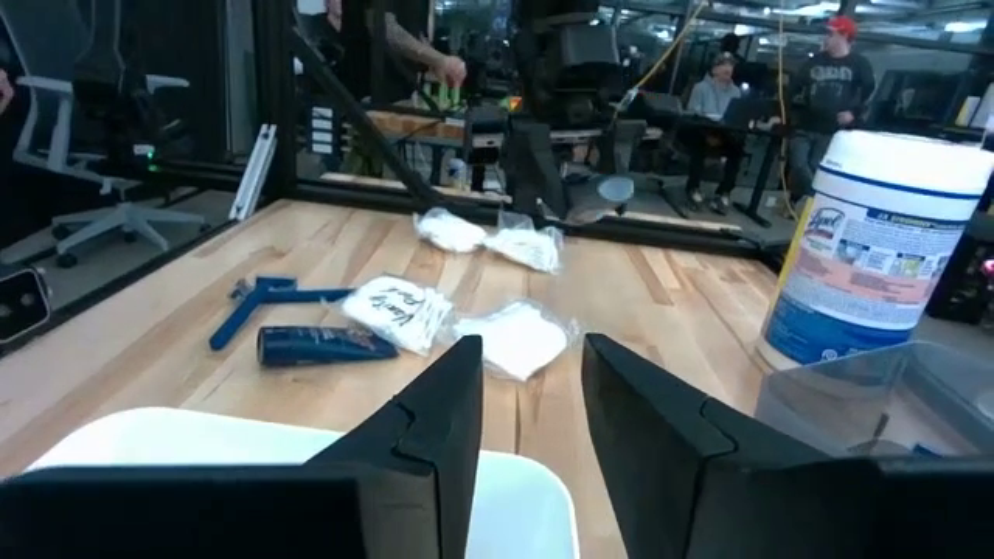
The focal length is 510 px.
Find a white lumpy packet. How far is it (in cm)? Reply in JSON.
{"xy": [401, 309], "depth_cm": 43.4}
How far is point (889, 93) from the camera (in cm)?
381.6
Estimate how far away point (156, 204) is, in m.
2.77
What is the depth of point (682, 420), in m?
0.07
